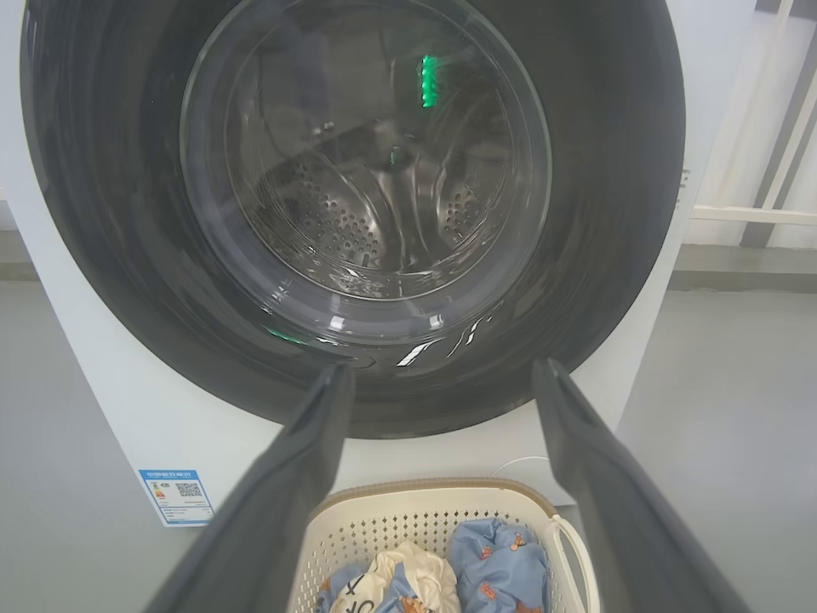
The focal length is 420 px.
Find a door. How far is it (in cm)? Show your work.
Location: (616, 212)
Opposite edges: (54, 219), (669, 219)
Size in pixels = 669 - 54 = 615 px
True size: about 48.2 cm
Distance from the camera = focal length * true size / size in pixels = 420 * 48.2 / 615 = 32.9 cm
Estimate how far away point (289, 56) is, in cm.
30.8
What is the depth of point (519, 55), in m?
0.29
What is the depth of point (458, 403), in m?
0.42
